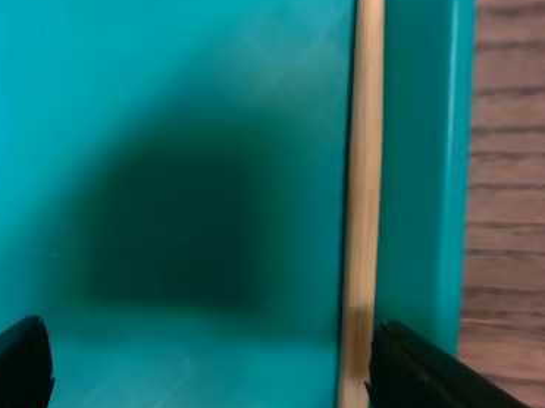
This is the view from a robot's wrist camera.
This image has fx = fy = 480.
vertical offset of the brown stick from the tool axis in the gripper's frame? 53 millimetres up.
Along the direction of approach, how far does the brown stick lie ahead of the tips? 38 millimetres.
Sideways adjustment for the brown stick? 36 millimetres to the right.
